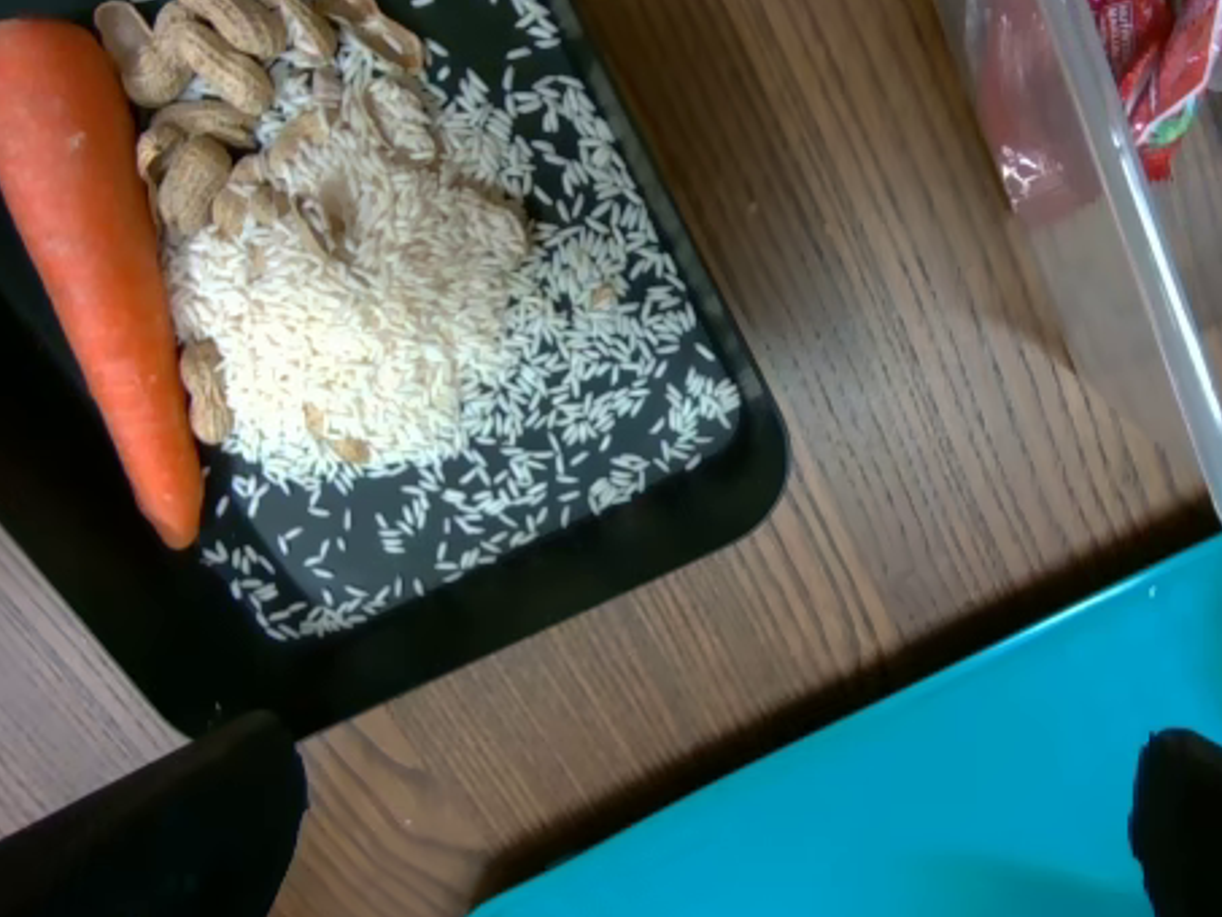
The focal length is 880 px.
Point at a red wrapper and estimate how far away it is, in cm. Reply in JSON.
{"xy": [1145, 44], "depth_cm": 20.5}
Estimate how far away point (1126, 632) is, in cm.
28.2
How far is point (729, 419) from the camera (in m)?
0.25
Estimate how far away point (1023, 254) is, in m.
0.25
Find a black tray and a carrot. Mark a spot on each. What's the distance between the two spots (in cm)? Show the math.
Black tray: at (662, 478), depth ≈ 26.0 cm
Carrot: at (95, 262), depth ≈ 21.2 cm
Gap in the image plane ≈ 14.6 cm
Depth gap = 26.0 − 21.2 = 4.8 cm
Straight-line distance = √(gap in the image plane² + depth gap²) = √(14.6² + 4.8²) = 15.4 cm
